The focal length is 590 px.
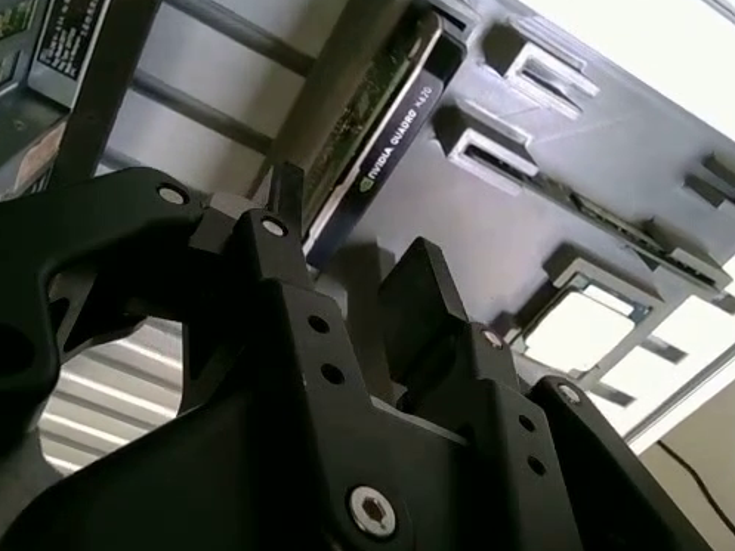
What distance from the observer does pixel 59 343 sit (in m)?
0.087

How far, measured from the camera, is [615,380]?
1.117ft

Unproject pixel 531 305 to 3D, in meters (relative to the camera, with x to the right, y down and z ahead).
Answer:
(0.081, 0.014, 0.298)

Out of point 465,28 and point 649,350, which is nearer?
point 465,28

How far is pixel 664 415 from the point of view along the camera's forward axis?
360 mm

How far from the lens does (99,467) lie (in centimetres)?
6.1

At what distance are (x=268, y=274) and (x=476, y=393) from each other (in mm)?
41

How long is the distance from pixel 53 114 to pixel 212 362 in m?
0.163

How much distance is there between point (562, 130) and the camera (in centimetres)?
24.8

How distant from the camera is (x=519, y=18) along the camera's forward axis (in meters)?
0.224

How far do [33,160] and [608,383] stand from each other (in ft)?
1.016

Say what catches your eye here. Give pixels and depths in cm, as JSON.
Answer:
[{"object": "gpu", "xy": [385, 133], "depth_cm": 16.9}]

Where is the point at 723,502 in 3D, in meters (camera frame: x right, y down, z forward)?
(1.110, 0.709, 1.925)

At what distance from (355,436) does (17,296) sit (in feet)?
0.147

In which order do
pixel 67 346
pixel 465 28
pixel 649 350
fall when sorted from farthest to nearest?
pixel 649 350, pixel 465 28, pixel 67 346

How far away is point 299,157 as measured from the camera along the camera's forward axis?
24.9 centimetres

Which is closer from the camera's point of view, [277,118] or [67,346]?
[67,346]

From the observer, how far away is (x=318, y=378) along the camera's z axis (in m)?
0.077
